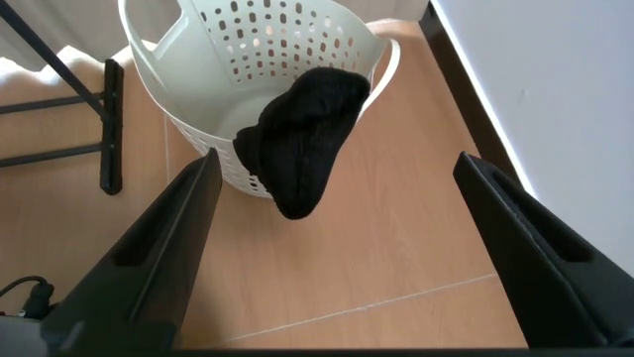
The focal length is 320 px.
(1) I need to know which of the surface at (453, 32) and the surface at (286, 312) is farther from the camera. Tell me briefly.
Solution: The farther one is the surface at (453, 32).
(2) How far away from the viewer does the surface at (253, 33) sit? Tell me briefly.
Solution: Estimated at 73 centimetres.
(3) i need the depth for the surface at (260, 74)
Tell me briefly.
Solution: I'd say 84 centimetres.
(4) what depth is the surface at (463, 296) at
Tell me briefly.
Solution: Roughly 73 centimetres.
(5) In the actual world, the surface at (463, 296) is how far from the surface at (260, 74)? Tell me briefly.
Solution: They're about 72 centimetres apart.
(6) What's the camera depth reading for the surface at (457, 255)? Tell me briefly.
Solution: Approximately 76 centimetres.
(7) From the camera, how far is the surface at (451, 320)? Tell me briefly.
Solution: Roughly 70 centimetres from the viewpoint.
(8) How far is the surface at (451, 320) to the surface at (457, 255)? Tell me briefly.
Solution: Best guess: 15 centimetres.
